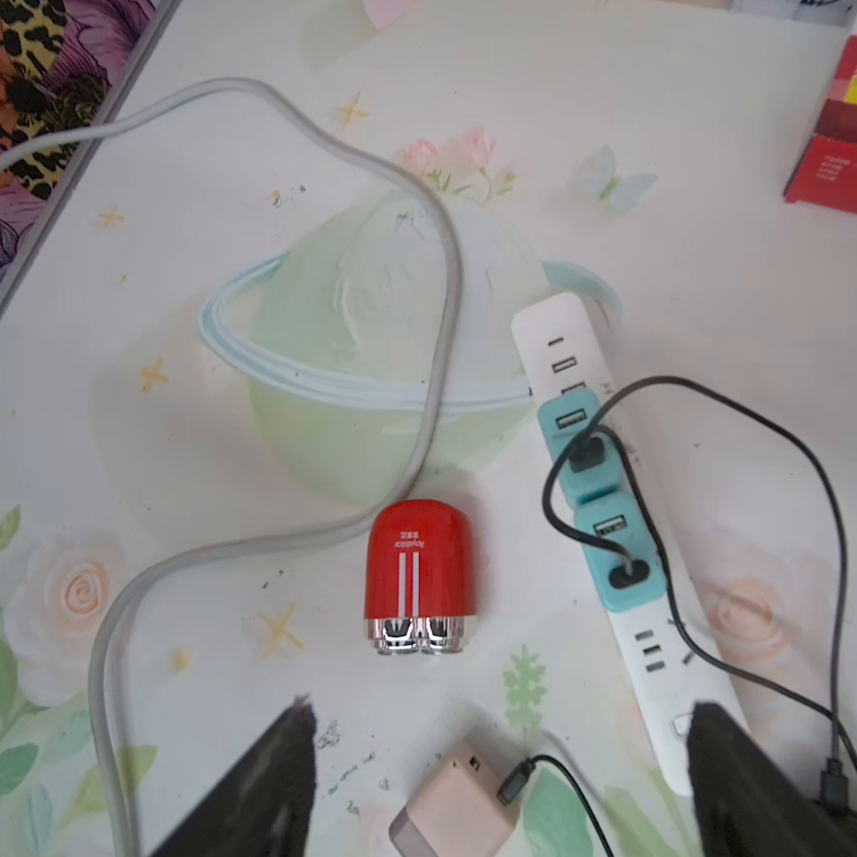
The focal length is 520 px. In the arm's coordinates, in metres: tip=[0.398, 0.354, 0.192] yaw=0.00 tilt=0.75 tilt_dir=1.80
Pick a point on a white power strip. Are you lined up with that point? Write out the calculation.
White power strip: at (673, 681)
Going straight down, the gripper lands at: (577, 632)
Gap right in the image ~ 0.043 m
Gap up in the image ~ -0.016 m
Image right, in the arm's axes = (cos(yaw), sin(yaw)) = (cos(0.00), sin(0.00)) = (1.000, 0.000)
Image up, in the arm's axes = (-sin(yaw), cos(yaw)) = (0.000, 1.000)
Move = gap right * image right + gap up * image up = 0.043 * (1.000, 0.000) + (-0.016) * (0.000, 1.000) = (0.043, -0.016) m
New position = tip + move = (0.398, 0.354) + (0.043, -0.016) = (0.441, 0.338) m
Distance to move = sqrt(0.043**2 + (-0.016)**2) = 0.046 m
Lined up (within 0.02 m)? 0.046 >= 0.02, so no
